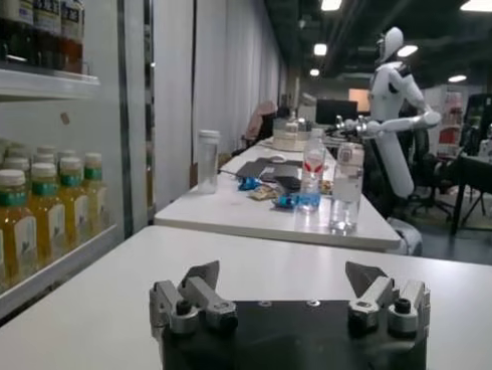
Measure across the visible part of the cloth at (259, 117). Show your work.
Physical size ≈ 69.7 cm
Edge pixels: (245, 138), (271, 101)
Size in the image = √((271 − 245)² + (138 − 101)²) = 45 px
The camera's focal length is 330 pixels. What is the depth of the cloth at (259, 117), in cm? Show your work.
Distance from the camera = focal length × physical size / size in the image = 330 × 69.7 / 45 = 511.1 cm
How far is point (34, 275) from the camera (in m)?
0.605
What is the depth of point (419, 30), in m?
6.113
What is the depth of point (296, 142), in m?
2.344
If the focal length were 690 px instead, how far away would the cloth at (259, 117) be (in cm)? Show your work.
Distance from the camera = focal length × physical size / size in the image = 690 × 69.7 / 45 = 1068.7 cm
